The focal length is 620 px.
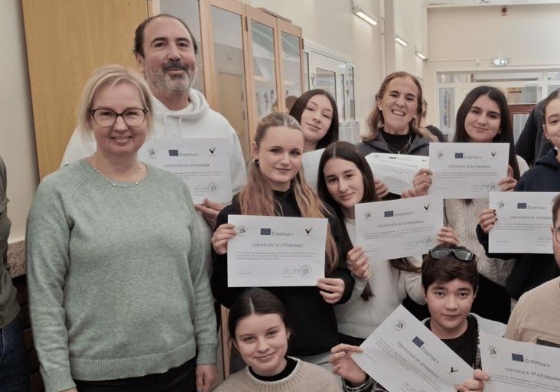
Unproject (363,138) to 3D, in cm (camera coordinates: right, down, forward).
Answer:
(45, -30, 334)

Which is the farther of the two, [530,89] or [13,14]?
[530,89]

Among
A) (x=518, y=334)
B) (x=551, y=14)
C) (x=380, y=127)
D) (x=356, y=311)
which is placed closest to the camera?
(x=518, y=334)

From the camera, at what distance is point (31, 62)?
2.74 meters

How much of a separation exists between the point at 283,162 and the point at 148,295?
75 centimetres

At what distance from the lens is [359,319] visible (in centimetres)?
240

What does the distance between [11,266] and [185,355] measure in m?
0.92

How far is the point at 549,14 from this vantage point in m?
14.7

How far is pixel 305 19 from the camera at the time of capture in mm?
6676

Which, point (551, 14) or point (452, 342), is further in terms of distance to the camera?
point (551, 14)

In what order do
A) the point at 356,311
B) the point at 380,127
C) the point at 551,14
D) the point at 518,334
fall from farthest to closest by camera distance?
the point at 551,14 → the point at 380,127 → the point at 356,311 → the point at 518,334

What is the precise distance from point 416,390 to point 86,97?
1373 mm

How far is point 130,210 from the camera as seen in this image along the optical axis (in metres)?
1.92

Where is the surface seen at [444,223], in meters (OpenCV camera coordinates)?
(0.71, 0.12, 2.67)

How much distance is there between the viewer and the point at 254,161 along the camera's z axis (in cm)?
243

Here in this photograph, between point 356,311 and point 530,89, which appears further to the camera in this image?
point 530,89

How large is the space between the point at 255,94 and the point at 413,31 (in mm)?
10192

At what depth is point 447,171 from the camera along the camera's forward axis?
2.60 m

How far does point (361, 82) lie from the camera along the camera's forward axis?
9485 mm

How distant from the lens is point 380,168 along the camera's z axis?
2.86m

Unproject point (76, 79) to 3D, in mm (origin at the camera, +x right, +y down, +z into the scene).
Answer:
(-869, -497, 2739)

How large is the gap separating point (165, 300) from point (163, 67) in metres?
1.08

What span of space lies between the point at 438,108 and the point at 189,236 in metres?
14.8
